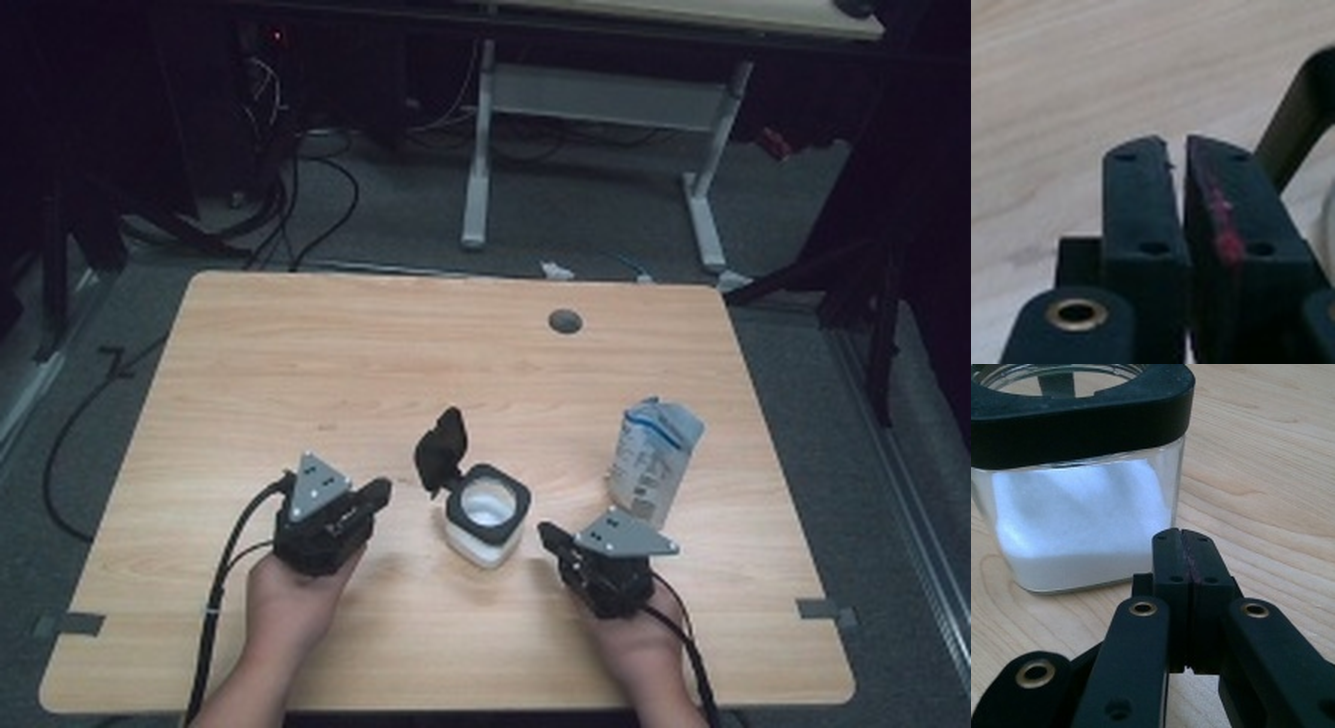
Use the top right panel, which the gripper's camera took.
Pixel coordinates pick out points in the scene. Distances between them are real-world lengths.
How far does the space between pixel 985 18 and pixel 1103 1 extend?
4.7 centimetres

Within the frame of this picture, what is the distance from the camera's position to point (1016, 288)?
0.188m

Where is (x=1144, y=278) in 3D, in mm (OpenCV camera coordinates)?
(-1, 10, 79)

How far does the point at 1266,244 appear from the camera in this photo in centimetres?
8.2

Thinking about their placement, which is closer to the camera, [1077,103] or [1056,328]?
[1056,328]

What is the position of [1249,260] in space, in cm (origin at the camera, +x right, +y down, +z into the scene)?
(1.0, 0.8, 7.9)

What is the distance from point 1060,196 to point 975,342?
0.052 metres

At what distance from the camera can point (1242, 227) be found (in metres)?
0.086

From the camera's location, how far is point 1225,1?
293 millimetres

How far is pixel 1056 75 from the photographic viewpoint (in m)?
0.247

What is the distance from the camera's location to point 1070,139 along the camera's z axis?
8.94 inches

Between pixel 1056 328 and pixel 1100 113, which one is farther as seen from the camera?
pixel 1100 113

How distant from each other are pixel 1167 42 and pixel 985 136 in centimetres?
8.3

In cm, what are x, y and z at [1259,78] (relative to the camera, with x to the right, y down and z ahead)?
(3.7, -3.7, 26.3)

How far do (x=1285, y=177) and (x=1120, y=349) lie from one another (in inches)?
4.09

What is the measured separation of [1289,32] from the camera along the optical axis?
0.286 meters

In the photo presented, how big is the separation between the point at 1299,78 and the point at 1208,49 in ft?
0.384

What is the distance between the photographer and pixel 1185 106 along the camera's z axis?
0.246 meters

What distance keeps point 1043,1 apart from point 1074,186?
0.308 feet

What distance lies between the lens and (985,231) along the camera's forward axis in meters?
0.199
